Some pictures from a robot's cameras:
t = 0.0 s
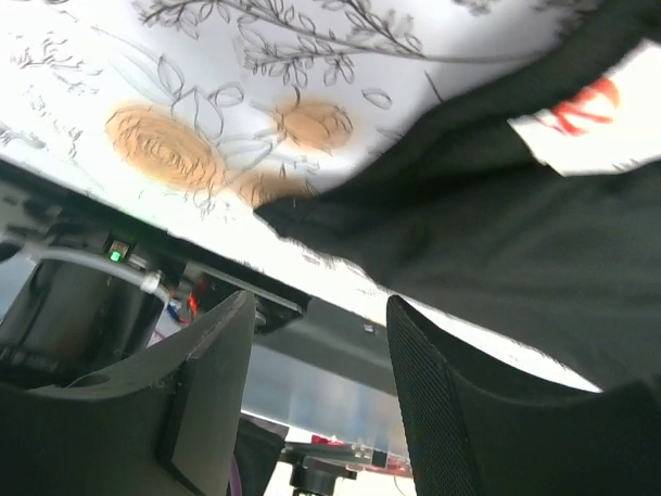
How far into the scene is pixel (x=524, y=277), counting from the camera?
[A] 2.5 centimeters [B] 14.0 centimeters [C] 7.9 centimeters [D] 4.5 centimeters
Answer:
B
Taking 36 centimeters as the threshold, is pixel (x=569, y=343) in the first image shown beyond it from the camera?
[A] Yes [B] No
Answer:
B
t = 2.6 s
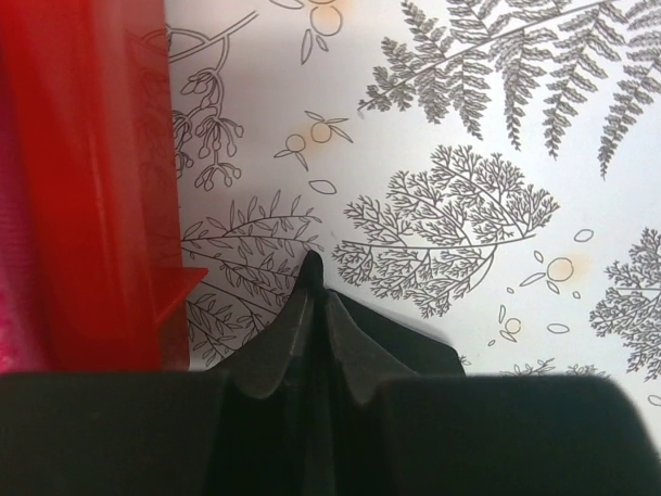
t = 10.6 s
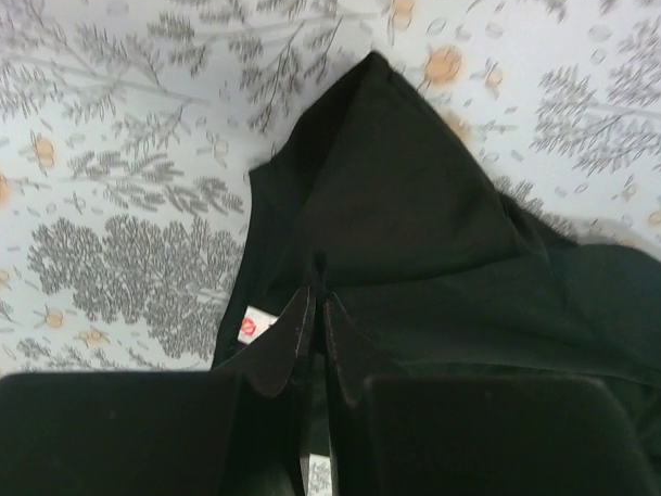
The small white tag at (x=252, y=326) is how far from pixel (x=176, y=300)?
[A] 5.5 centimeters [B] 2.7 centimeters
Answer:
A
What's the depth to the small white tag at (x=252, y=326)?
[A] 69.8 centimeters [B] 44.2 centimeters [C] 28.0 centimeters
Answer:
C
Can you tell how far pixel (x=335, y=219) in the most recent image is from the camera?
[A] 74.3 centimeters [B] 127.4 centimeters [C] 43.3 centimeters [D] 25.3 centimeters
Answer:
D
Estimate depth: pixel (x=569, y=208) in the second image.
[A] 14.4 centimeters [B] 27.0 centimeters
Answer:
A
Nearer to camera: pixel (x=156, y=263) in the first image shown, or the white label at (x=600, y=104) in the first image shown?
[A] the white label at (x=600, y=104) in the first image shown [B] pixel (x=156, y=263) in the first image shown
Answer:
A
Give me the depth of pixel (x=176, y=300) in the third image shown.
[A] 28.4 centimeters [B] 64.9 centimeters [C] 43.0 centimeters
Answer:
A
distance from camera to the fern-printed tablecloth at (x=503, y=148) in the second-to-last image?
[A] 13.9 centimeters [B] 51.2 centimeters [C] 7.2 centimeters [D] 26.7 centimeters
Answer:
A
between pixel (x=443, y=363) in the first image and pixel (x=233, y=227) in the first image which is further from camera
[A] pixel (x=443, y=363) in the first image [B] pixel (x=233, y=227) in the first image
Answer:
B
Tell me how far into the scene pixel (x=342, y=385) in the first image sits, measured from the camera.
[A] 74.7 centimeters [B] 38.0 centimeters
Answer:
B
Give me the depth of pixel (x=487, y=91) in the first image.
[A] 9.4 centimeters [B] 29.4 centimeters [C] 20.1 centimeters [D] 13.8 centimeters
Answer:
A
